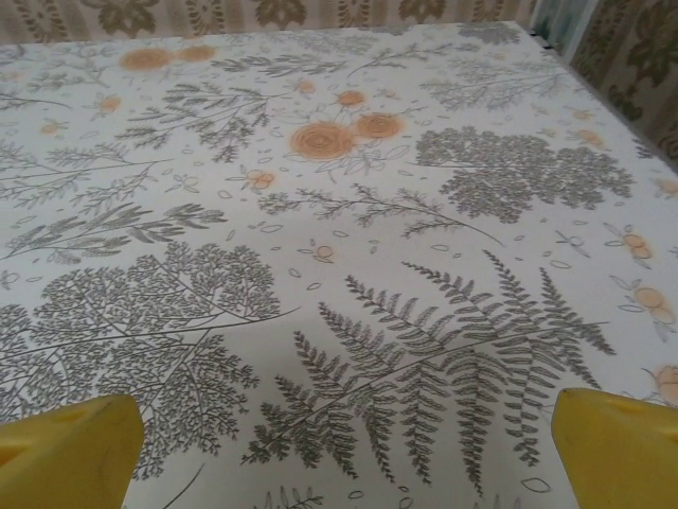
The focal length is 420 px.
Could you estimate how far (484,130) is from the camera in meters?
0.280

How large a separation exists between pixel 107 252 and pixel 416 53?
0.289 m

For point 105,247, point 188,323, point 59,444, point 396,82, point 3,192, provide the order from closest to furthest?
point 59,444, point 188,323, point 105,247, point 3,192, point 396,82

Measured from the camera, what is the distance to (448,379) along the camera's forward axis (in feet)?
0.549

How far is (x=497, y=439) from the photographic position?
15.3cm

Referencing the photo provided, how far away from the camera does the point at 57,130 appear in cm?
26.9

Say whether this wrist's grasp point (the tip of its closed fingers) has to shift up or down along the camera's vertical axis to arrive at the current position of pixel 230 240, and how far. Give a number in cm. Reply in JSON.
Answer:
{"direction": "up", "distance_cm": 4.3}

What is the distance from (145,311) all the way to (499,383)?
0.155 m

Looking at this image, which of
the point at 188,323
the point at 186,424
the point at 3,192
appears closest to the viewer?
the point at 186,424

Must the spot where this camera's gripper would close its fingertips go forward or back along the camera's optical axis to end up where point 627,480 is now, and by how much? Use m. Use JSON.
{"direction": "back", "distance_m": 0.022}

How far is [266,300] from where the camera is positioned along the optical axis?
189 mm

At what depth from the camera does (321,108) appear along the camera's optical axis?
0.293 m

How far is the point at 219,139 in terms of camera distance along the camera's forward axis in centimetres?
26.7

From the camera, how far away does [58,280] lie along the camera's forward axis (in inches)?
7.63

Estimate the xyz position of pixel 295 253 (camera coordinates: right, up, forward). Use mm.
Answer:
(-24, 0, 208)

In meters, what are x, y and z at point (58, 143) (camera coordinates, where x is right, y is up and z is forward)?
(-0.181, 0.070, 0.261)

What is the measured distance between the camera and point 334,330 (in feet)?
0.592

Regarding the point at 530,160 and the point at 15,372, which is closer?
the point at 15,372

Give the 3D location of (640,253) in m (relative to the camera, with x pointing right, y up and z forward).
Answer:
(0.155, 0.000, 0.213)

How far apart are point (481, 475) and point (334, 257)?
0.112 m

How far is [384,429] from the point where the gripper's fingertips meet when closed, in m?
0.070

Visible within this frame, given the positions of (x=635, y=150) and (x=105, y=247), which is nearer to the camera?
(x=105, y=247)

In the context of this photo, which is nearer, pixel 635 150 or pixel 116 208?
pixel 116 208

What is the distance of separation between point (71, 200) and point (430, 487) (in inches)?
9.02

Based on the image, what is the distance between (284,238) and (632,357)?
0.168 meters

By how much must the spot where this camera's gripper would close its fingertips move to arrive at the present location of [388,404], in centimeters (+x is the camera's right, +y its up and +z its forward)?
(1.7, -2.3, 6.7)

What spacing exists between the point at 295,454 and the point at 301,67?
0.288 metres
